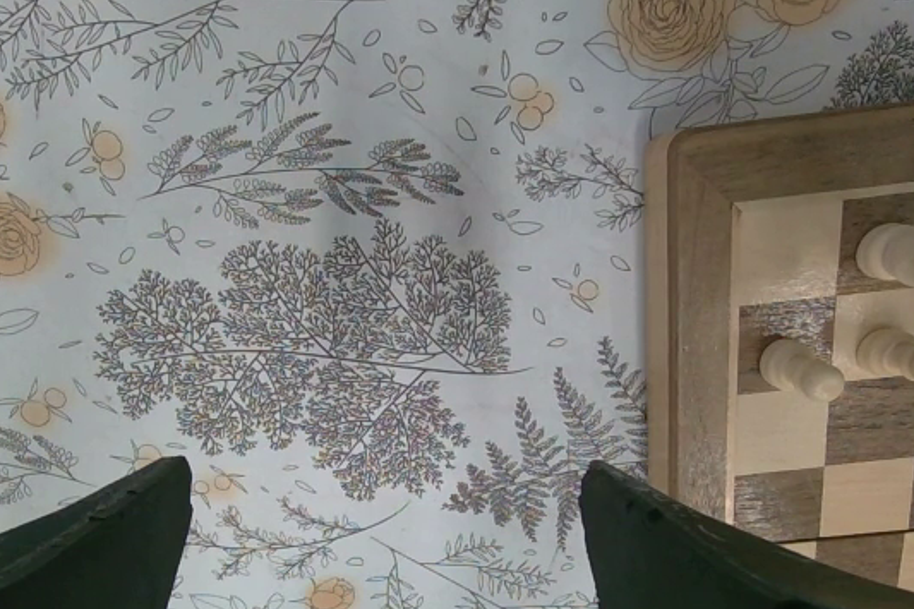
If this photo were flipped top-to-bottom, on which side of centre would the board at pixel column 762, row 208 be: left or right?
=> Right.
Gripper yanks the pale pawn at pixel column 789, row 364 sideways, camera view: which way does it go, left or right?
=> Left.
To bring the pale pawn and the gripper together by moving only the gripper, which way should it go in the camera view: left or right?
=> Right.
